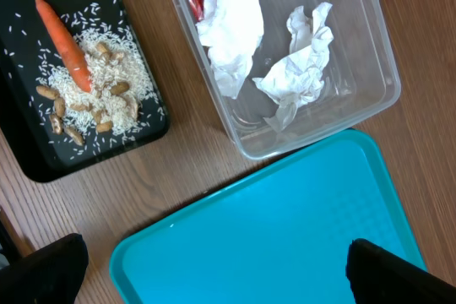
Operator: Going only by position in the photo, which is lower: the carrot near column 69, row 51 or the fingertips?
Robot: the fingertips
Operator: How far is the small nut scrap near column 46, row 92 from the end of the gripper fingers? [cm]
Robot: 34.4 cm
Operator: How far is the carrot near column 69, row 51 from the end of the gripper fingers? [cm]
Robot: 32.3 cm
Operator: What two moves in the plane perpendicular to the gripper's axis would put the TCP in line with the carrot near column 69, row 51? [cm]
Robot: left by 17.5 cm; up by 3.9 cm
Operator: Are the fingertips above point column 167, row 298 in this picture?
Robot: yes
